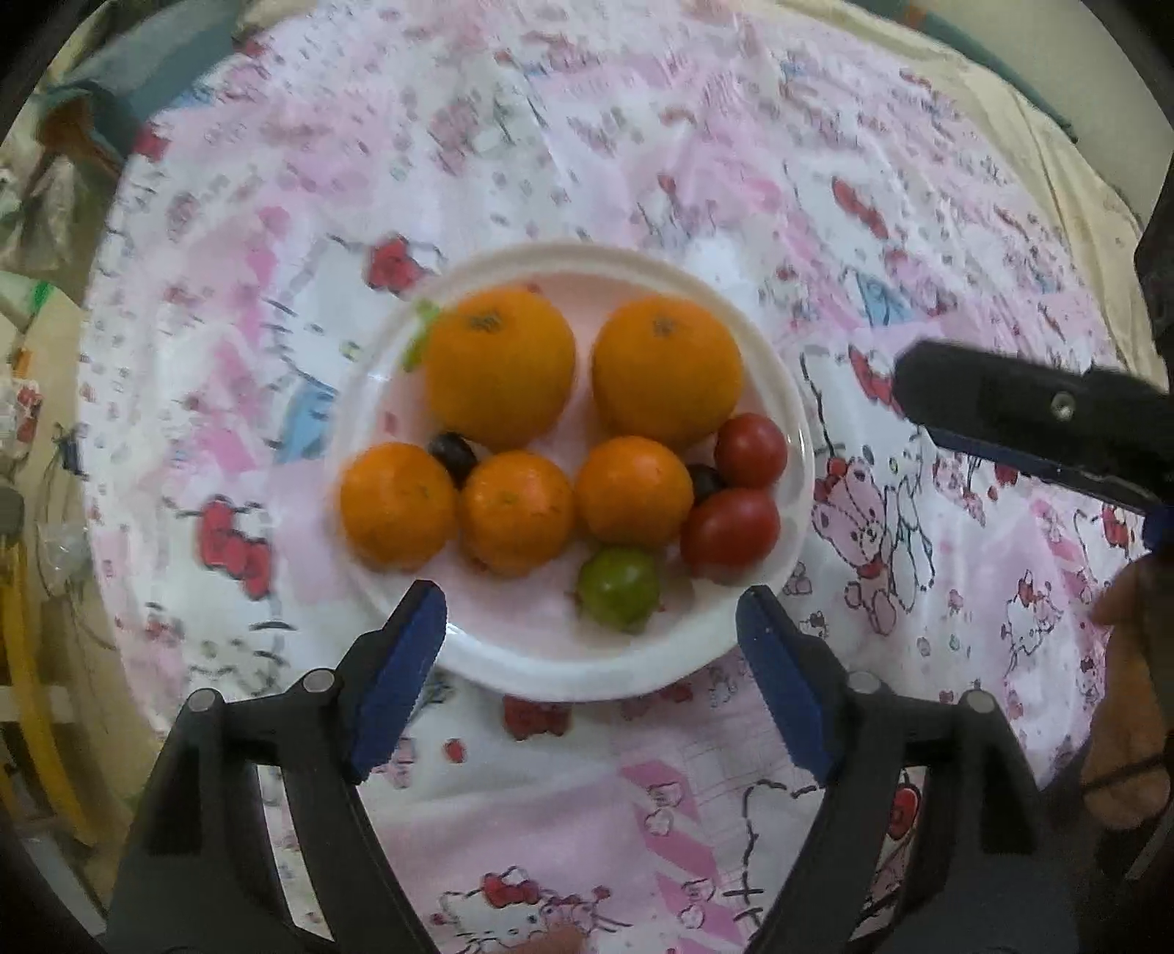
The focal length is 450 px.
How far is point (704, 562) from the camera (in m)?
0.160
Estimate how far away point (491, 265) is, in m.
0.191
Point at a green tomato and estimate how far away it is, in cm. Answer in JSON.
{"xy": [618, 596], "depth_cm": 15.5}
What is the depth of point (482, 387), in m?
0.152
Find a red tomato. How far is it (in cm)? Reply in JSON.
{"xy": [731, 533], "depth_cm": 15.6}
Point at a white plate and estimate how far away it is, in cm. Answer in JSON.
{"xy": [514, 661], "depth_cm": 14.6}
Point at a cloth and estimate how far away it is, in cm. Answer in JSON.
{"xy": [661, 147], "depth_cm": 23.9}
